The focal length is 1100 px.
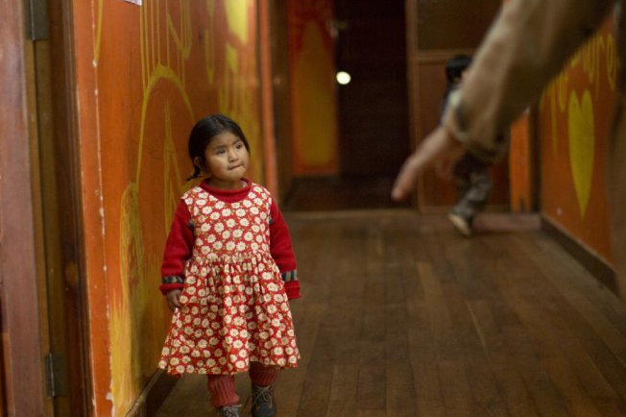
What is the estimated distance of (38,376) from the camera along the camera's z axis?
2609 mm

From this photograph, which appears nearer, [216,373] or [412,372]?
[216,373]

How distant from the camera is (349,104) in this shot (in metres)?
10.0

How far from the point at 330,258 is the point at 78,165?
131 inches

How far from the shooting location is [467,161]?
6.60 m

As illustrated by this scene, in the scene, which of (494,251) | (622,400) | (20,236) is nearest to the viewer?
(20,236)

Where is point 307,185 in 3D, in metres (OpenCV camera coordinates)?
(-0.05, -0.20, 9.68)

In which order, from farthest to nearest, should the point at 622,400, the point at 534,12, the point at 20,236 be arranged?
the point at 622,400 → the point at 20,236 → the point at 534,12

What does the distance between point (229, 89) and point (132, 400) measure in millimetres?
2434

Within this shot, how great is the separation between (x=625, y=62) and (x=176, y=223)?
5.64 ft

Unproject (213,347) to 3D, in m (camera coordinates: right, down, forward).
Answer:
(-0.26, 0.37, 2.92)

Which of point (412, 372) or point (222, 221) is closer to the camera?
point (222, 221)

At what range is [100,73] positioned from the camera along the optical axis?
266 cm

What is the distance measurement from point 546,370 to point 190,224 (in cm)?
126

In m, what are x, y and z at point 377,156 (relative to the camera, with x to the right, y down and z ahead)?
(0.59, -0.48, 10.07)

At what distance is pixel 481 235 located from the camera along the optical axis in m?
6.46

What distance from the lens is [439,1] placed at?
747cm

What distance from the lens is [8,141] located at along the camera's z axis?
8.35 feet

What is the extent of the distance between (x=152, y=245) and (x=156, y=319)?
24cm

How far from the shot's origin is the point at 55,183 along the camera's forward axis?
2567 mm

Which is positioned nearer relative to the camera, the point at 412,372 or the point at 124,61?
the point at 124,61

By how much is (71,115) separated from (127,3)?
0.51 m

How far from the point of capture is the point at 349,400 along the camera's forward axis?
3.20 metres
